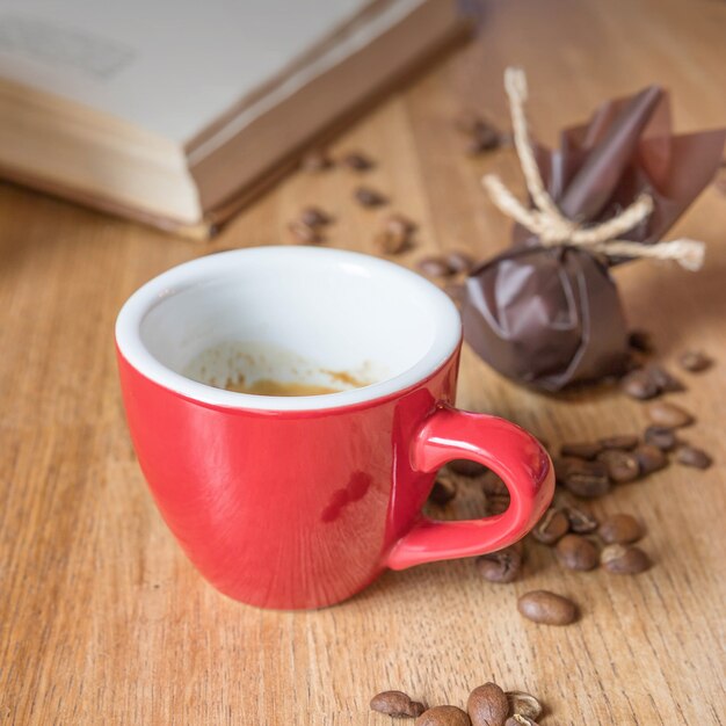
- please estimate depth for the roasted coffee bean at (x=443, y=717)
Answer in centimetres.
= 27.9
- Report the point-to-point distance between the twine bow at (x=563, y=224) and the brown foil wrapped candy at (x=582, y=238). Answer in centimetres.
= 0.6
- Determine whether the red espresso cup at (x=311, y=449) is narrower than 6 cm. (Y/N)
= N
- Guess the length of the twine bow at (x=563, y=224). Answer in centimetres.
= 6.2
- If I'm looking through this camera, how far away is the brown foil wrapped candy at (x=582, y=238)? Answer in centimetres.
= 36.5
- What's the range from the camera to the red espresso cup at (x=311, y=449)? Answer in centimetres.
= 27.3
